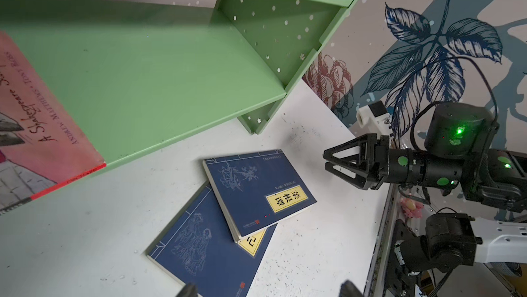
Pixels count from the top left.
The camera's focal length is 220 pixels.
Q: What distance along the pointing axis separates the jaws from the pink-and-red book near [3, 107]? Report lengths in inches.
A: 3.7in.
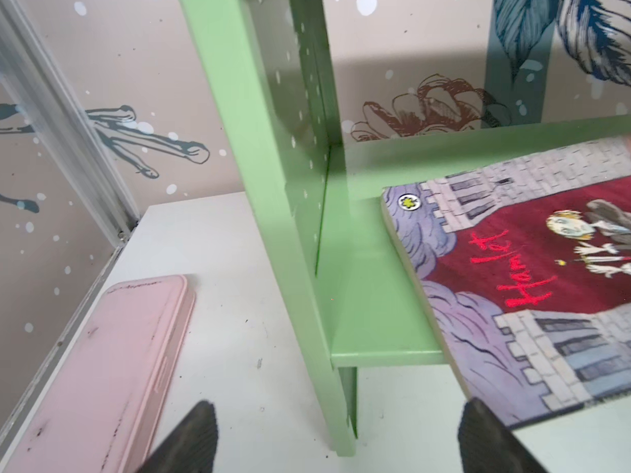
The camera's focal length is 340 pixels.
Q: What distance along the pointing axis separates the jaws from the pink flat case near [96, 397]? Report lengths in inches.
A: 4.6in.
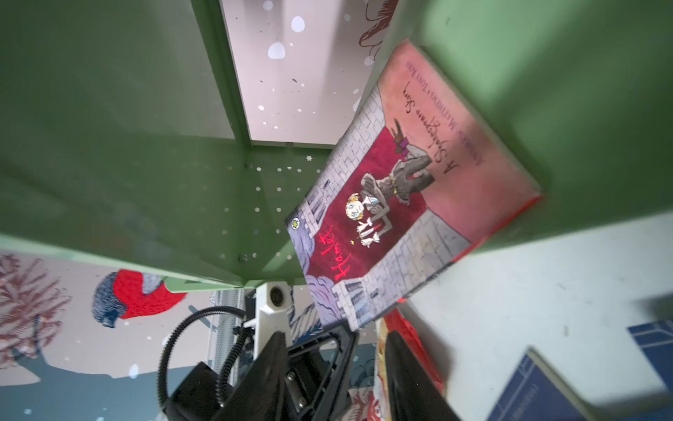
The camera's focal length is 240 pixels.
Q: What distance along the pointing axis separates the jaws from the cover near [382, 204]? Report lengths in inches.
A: 3.5in.
